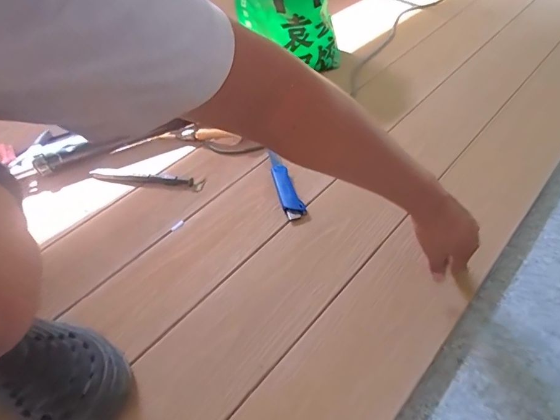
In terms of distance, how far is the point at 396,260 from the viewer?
0.584 meters

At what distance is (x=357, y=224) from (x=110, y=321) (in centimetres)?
40.1

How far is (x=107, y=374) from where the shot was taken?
0.468 meters

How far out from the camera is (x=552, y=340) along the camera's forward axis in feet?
1.651

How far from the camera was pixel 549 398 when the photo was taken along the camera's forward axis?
18.00 inches

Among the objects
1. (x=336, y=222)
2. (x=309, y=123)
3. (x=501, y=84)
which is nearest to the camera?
(x=309, y=123)

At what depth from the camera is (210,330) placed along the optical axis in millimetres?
538

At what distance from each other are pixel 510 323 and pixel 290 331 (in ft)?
1.004

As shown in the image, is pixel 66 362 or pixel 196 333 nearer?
pixel 66 362

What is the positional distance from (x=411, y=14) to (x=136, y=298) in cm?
115.3

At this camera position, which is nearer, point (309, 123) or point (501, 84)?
point (309, 123)

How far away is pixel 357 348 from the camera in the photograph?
1.708 ft

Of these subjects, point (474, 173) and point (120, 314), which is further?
point (474, 173)

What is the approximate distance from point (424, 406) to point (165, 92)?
1.512 feet

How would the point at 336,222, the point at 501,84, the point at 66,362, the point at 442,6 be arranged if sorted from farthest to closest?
1. the point at 442,6
2. the point at 501,84
3. the point at 336,222
4. the point at 66,362

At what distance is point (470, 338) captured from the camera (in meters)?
0.521

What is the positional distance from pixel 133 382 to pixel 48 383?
0.306ft

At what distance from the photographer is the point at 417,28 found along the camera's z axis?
3.847 ft

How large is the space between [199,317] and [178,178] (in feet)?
1.008

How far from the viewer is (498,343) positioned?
512 millimetres

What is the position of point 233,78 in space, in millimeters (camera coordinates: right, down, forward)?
(-39, -108, 312)

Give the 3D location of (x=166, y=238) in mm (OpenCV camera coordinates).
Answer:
(-197, 50, 655)

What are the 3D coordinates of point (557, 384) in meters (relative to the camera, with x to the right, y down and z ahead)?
(0.339, 0.213, 0.466)
